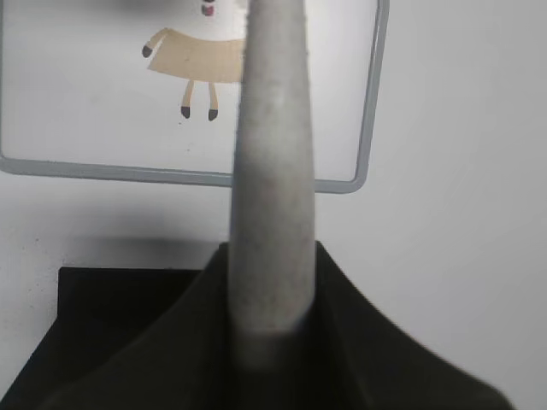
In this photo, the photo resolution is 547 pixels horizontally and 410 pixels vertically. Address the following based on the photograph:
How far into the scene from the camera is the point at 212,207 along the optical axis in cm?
26.6

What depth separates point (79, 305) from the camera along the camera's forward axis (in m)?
0.258

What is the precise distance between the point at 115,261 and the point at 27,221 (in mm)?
55

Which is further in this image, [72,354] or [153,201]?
[153,201]

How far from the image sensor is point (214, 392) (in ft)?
0.233

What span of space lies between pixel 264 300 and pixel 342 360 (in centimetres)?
2.2

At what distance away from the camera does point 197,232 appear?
267mm

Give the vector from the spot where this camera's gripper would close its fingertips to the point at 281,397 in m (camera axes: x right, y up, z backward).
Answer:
(0.002, -0.016, 0.038)

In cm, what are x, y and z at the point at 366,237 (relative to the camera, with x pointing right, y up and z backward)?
(6.2, -3.3, -28.5)

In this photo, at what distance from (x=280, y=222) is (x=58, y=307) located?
0.228 metres

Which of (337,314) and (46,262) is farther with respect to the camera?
(46,262)

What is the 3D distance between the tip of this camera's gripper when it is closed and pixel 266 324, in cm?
3.9

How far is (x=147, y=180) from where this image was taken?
25.5 centimetres

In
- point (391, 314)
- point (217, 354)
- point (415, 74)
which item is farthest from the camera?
point (391, 314)

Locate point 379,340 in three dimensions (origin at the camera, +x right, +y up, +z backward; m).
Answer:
(0.018, -0.026, -0.072)

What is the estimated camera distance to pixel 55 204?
0.251 metres

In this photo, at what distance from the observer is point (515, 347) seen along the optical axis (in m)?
0.317

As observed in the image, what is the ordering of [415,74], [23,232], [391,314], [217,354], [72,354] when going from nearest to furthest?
[217,354] < [72,354] < [23,232] < [415,74] < [391,314]

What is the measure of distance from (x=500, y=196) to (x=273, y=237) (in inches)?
10.41

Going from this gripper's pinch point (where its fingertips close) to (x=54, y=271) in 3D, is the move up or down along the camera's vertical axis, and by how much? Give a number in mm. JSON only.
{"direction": "down", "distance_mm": 24}

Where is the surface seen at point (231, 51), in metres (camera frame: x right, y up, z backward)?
(-0.026, 0.081, -0.247)

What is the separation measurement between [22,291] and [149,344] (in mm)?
228

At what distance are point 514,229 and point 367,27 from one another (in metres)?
0.177

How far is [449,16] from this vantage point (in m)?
0.268

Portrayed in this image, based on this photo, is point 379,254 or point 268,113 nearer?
point 268,113

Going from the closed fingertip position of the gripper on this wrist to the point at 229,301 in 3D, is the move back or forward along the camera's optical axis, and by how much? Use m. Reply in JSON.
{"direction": "back", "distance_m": 0.033}

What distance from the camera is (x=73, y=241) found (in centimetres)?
25.5
